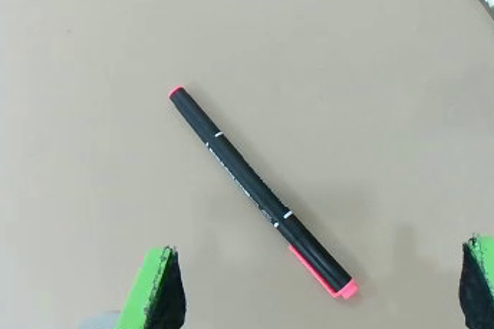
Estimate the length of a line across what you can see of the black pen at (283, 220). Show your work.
Actual span ≈ 13.2 cm
Opposite edges: (170, 93), (350, 296)
Span in the image = √((350 - 170)² + (296 - 93)²) = 271 px
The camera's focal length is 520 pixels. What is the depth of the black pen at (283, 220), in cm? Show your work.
Distance = focal length · actual span / span in the image = 520 · 13.2 / 271 = 25.3 cm
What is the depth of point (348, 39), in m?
0.253
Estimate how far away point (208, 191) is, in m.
0.255
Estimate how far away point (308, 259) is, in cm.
23.5
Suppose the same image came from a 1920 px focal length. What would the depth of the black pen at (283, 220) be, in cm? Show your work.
Distance = focal length · actual span / span in the image = 1920 · 13.2 / 271 = 93.5 cm
